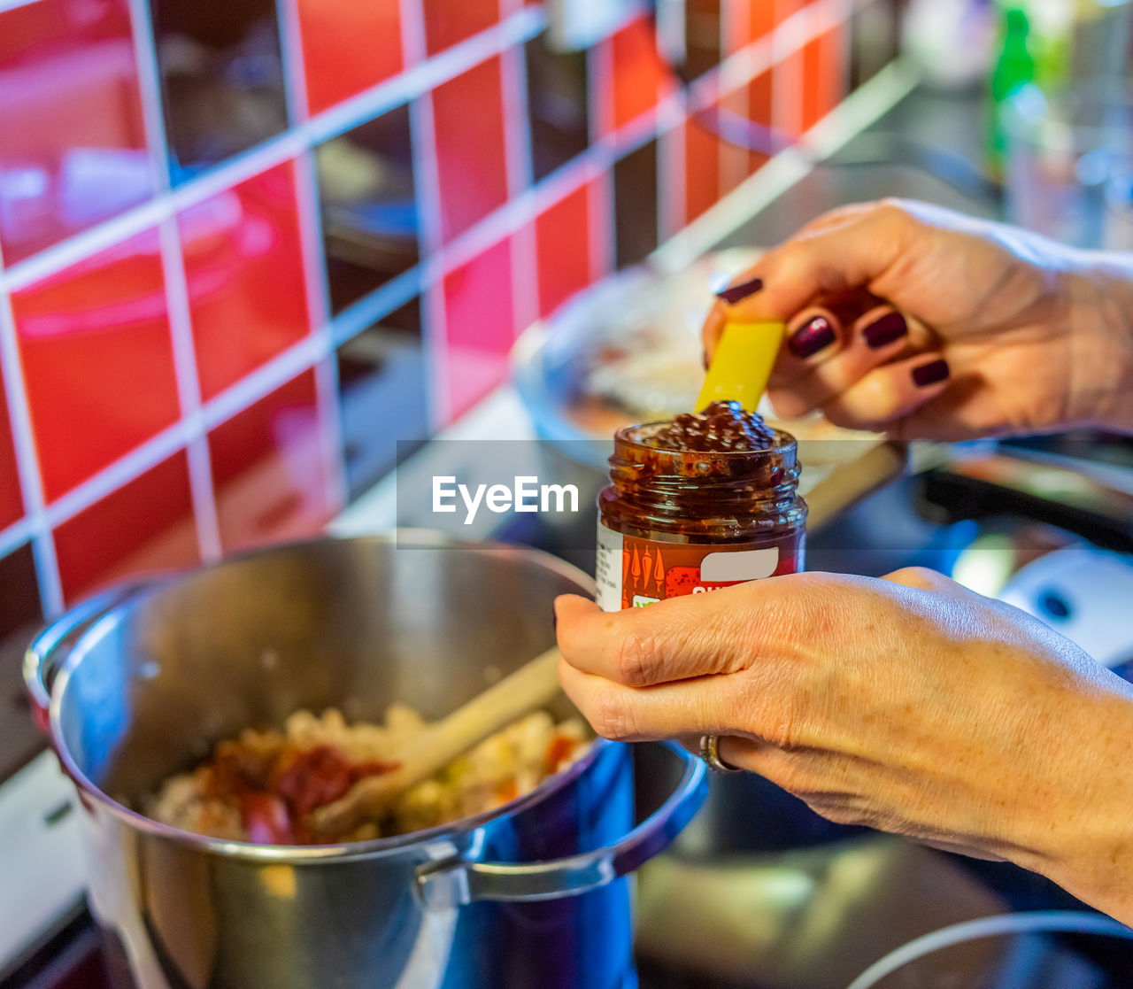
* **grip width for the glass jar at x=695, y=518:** 6.4 cm.
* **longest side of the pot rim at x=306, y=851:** 19.4 cm.
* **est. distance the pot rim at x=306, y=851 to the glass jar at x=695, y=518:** 17.1 cm.
